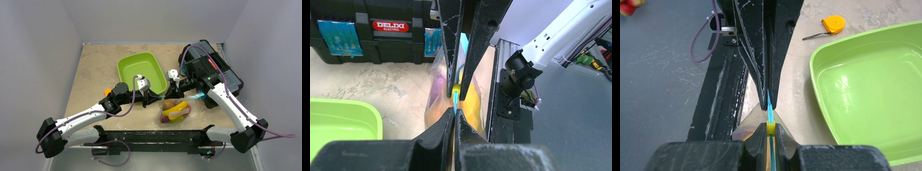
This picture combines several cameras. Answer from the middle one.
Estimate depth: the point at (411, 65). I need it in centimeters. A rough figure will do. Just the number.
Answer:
49
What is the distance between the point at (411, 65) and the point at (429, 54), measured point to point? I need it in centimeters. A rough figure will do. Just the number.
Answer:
10
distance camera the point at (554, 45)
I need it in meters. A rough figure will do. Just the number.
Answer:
0.34
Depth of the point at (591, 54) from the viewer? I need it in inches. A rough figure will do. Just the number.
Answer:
29
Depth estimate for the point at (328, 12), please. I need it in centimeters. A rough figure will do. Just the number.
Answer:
32
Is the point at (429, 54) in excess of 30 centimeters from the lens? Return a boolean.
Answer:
true
